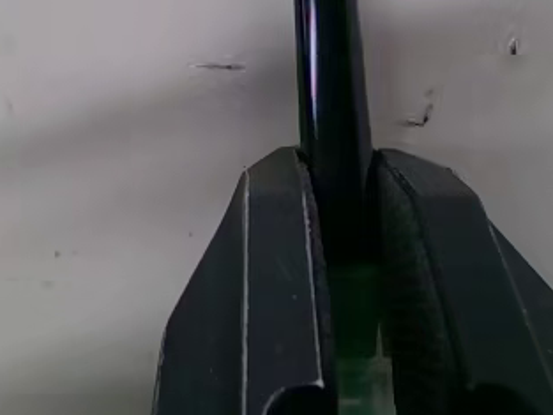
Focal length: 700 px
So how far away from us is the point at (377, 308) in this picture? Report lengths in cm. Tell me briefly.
Close to 9.0cm.
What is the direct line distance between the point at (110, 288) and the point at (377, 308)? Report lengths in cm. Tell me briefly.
~3.8cm
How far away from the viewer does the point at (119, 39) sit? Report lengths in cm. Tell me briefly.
That's 10.6cm.
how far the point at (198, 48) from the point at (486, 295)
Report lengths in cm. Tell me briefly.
Just about 6.0cm.
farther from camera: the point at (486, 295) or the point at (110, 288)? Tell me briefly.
The farther one is the point at (110, 288).
